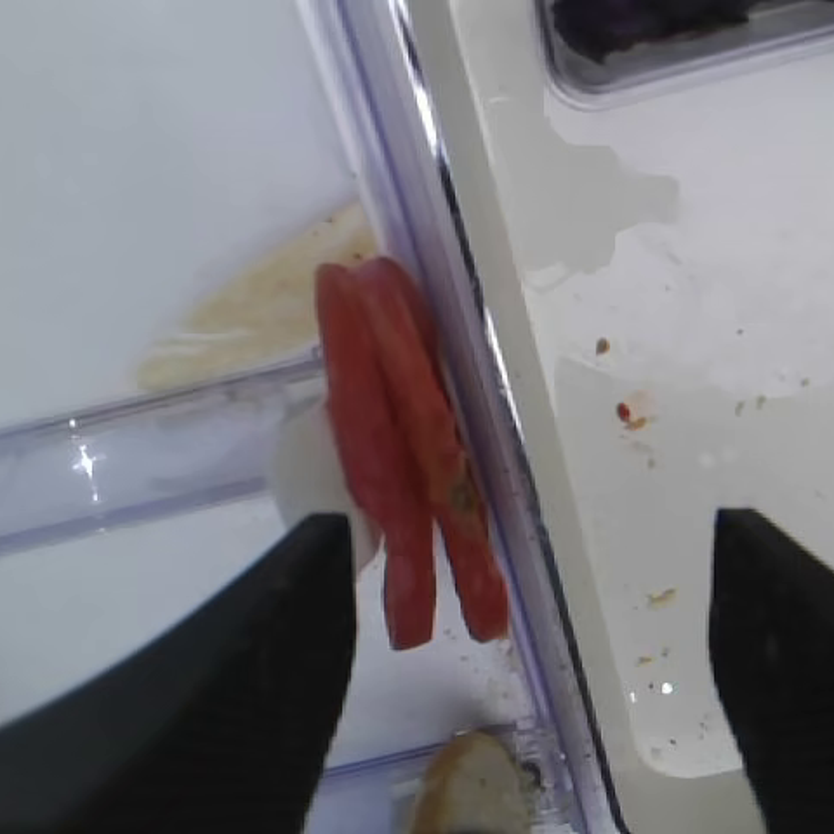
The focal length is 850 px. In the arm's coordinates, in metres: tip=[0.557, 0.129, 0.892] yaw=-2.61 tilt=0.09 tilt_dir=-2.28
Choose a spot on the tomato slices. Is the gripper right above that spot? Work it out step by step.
Tomato slices: pixel (405, 469)
Spot straight below the gripper: (493, 346)
Gap right in the image ≈ -0.021 m
Gap up in the image ≈ -0.014 m
Image right, in the arm's axes = (cos(yaw), sin(yaw)) = (cos(-2.61), sin(-2.61)) = (-0.862, -0.507)
Image up, in the arm's axes = (-sin(yaw), cos(yaw)) = (0.507, -0.862)
Move = gap right × image right + gap up × image up = -0.021 × (-0.862, -0.507) + (-0.014) × (0.507, -0.862) = (0.011, 0.023) m
Goal = tip + move = (0.557, 0.129) + (0.011, 0.023) = (0.568, 0.152) m
Distance to move = √(0.011² + 0.023²) = 0.025 m
Lined up (within 0.02 m)? 0.025 ≥ 0.02, so no
